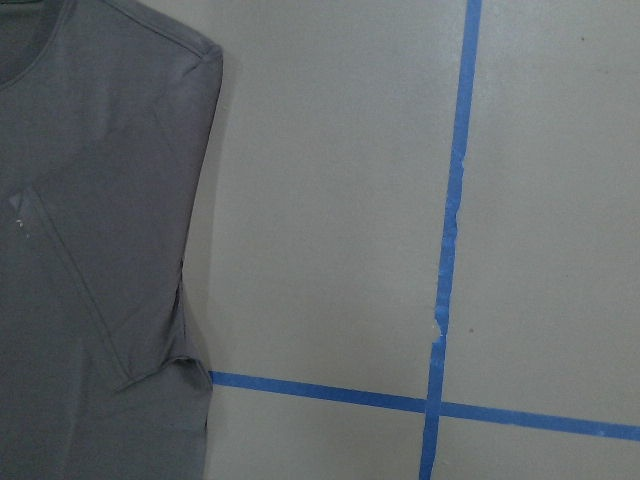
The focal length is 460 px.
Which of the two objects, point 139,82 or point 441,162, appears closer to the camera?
point 441,162

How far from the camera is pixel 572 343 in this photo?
313 mm

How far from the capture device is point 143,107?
353mm

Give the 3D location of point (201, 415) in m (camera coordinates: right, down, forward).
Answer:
(-0.088, 0.130, 0.340)

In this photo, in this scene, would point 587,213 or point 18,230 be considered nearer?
point 587,213

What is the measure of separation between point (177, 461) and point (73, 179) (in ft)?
0.750

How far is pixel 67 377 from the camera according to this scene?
13.87 inches

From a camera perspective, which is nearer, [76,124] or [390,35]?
[390,35]

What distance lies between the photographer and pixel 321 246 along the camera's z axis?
33.5 cm

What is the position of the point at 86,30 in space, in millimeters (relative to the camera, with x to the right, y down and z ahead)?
(-184, -163, 362)

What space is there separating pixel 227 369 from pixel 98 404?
103 millimetres

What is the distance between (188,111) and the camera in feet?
1.140

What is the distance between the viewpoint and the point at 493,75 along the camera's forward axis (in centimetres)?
32.4

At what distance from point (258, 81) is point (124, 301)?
193 millimetres

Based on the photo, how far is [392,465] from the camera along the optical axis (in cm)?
32.5

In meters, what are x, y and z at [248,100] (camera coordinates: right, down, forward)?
(-0.054, -0.103, 0.345)

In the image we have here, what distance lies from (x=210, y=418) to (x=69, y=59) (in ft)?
0.979

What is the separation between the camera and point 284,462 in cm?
33.4

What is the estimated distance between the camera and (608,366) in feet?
1.017

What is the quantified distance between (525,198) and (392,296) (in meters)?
0.114

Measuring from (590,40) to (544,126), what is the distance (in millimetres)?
67
